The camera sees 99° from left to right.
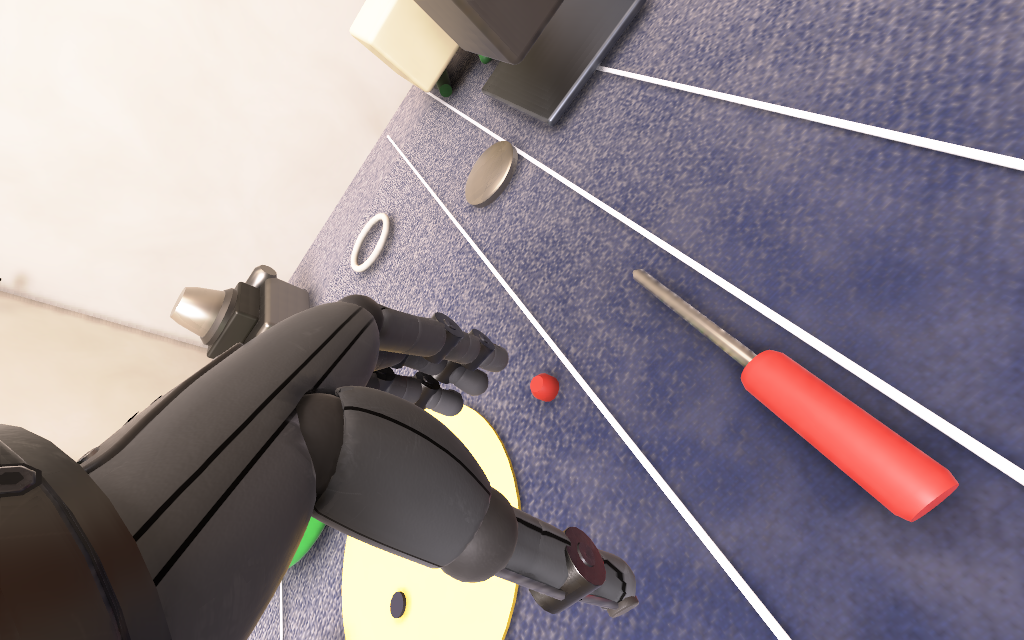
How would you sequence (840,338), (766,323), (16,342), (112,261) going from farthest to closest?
(112,261)
(16,342)
(766,323)
(840,338)

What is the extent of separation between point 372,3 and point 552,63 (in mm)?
371

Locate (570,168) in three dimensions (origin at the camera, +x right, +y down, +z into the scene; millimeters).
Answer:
(61, -158, 456)

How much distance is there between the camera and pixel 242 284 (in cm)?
81.2

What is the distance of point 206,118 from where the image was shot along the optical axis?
1.493m

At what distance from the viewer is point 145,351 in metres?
1.715

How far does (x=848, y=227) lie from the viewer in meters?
0.253

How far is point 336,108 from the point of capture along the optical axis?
64.16 inches

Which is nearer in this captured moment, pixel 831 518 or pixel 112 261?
pixel 831 518

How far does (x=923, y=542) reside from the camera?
18.8cm

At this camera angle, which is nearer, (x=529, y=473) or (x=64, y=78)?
(x=529, y=473)

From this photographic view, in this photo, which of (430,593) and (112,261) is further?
(112,261)

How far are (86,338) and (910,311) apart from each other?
7.317 ft

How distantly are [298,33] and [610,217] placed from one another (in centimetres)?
160.2

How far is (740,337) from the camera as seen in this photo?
0.896ft

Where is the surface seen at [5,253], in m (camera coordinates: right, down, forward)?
(-1.713, -0.225, 1.478)

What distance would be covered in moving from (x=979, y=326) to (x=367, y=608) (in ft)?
1.630

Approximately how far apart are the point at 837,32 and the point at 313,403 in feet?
1.330

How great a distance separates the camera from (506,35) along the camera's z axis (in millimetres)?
439

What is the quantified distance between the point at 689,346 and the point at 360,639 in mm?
401

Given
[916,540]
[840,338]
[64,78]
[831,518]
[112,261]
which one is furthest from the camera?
[112,261]

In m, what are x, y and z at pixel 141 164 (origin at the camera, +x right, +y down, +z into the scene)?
(-1.265, -0.531, 1.492)

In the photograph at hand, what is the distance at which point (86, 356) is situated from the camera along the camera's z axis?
1539 millimetres
